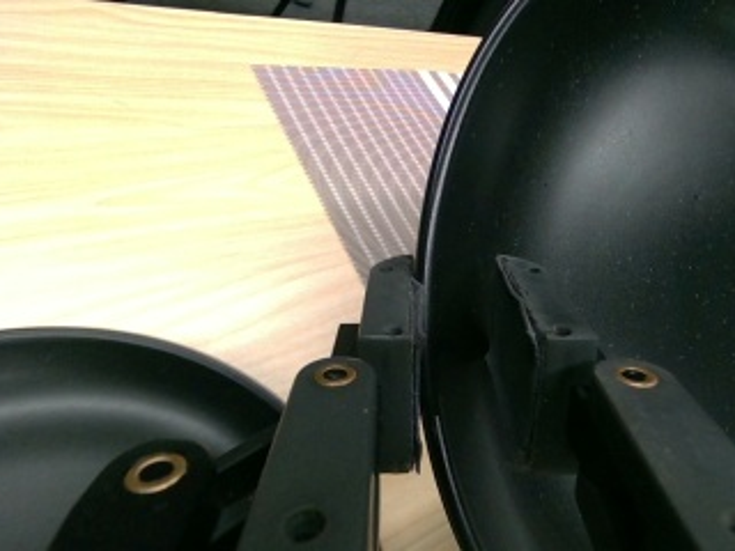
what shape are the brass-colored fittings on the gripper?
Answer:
round rings
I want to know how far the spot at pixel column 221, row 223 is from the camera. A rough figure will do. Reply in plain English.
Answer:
In camera coordinates, the spot at pixel column 221, row 223 has a depth of 28cm.
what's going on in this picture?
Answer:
a black gripper has its jaws on either side of the rim of a dark pan, with another dark round pan or dish at the lower left and a striped mat on a light wood table.
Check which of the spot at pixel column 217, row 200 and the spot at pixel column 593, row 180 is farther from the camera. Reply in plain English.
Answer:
Comparing how far the spot at pixel column 217, row 200 and the spot at pixel column 593, row 180 are from the camera, the farther is the spot at pixel column 217, row 200.
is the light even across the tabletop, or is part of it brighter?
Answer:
brighter on the left side
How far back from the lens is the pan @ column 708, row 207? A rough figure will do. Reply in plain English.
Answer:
Looking through the camera, the pan @ column 708, row 207 is about 15cm away.
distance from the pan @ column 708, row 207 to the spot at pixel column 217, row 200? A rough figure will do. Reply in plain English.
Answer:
Between the pan @ column 708, row 207 and the spot at pixel column 217, row 200, the distance is 24cm.
